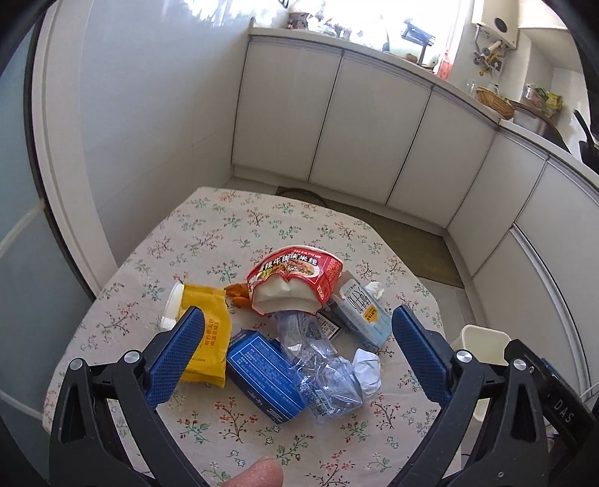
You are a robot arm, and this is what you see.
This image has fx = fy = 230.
> Is a red noodle cup visible? Return a boolean.
true
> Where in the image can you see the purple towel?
not visible
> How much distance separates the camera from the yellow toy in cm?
no yellow toy in view
